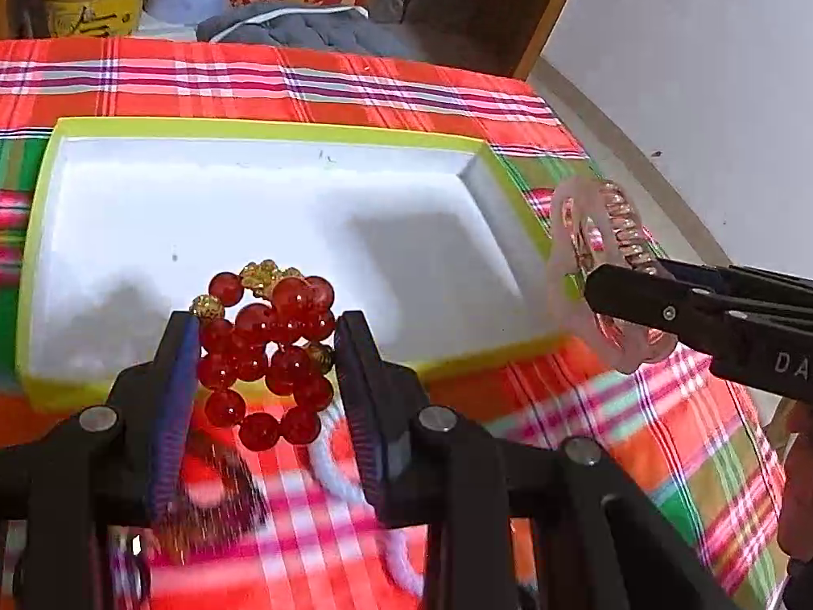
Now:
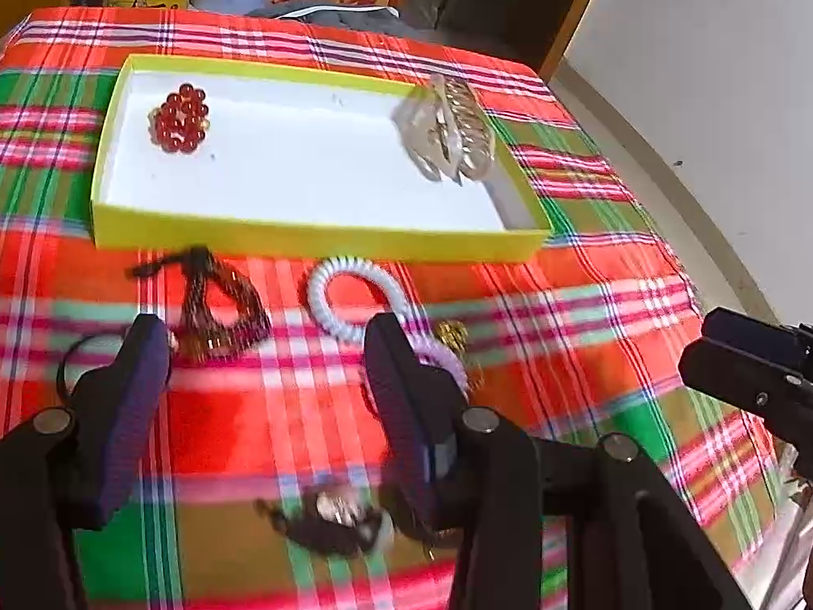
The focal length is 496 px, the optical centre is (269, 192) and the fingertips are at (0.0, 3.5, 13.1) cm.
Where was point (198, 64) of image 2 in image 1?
[147, 125]
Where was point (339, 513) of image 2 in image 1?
out of view
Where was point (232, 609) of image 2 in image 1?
out of view
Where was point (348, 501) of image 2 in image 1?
out of view
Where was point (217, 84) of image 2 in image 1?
[173, 147]
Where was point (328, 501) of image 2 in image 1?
out of view
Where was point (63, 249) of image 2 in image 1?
out of view
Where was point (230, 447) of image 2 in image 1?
out of view
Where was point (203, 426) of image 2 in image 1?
out of view
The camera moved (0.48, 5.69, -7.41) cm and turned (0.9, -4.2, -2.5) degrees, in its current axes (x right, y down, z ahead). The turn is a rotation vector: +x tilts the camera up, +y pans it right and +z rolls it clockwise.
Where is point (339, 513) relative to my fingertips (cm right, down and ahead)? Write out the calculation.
Match in image 1: out of view, so can't triangulate
Estimated depth ≈ 16.8 cm
Right of the camera ≈ 2.8 cm
Down from the camera ≈ 13.0 cm
Offset = (right, down, depth) - fingertips = (2.8, 13.0, 16.8) - (0.0, 3.5, 13.1) = (2.8, 9.5, 3.7) cm
Would the fingertips close on that exact spot? no
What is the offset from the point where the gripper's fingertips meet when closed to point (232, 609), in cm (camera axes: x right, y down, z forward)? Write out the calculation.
Match in image 1: out of view, so can't triangulate
Estimated depth ≈ 14.0 cm
Right of the camera ≈ -1.4 cm
Down from the camera ≈ 16.1 cm
Offset = (right, down, depth) - fingertips = (-1.4, 16.1, 14.0) - (0.0, 3.5, 13.1) = (-1.4, 12.6, 0.9) cm
Would the fingertips close on that exact spot? no
